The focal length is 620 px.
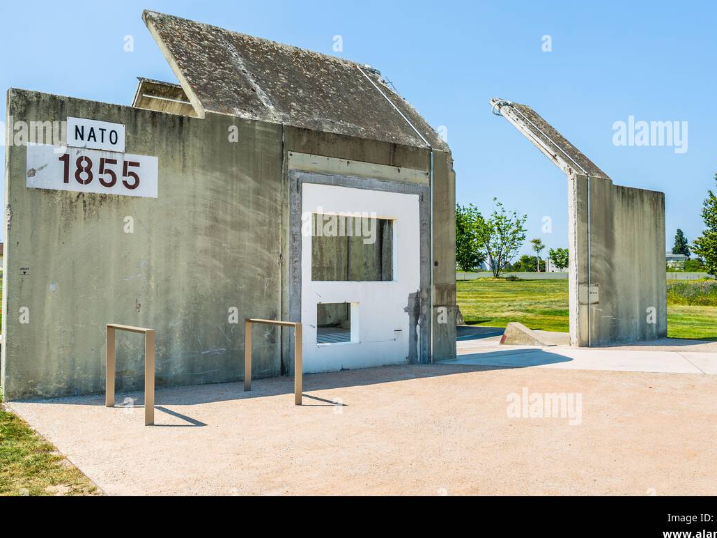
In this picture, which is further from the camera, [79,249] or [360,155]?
[360,155]

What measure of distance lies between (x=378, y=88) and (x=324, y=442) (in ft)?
30.3

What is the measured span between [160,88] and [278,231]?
453 cm

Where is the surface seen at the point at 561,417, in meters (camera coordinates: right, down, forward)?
(2.21, 1.61, 6.83)

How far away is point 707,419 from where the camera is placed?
6.73 meters

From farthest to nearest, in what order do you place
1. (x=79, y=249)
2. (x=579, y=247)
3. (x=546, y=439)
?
(x=579, y=247) > (x=79, y=249) > (x=546, y=439)

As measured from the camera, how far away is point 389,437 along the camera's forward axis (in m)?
5.77

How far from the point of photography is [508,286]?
50.1 meters

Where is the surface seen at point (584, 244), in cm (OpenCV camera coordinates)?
(504, -54, 1394)

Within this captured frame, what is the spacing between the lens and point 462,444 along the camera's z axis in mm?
5571

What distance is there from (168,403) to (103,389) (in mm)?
1077

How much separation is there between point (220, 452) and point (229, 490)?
1013mm

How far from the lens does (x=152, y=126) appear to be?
26.7 ft

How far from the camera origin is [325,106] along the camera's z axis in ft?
35.7

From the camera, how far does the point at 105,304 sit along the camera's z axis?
7.76m

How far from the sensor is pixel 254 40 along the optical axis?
37.9 feet

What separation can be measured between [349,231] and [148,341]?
9002 millimetres

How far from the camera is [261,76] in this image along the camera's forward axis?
10570 mm

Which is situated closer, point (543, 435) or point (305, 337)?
point (543, 435)

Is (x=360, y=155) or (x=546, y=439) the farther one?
(x=360, y=155)

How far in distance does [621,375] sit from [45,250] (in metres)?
8.56

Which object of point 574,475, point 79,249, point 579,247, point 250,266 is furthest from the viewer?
point 579,247
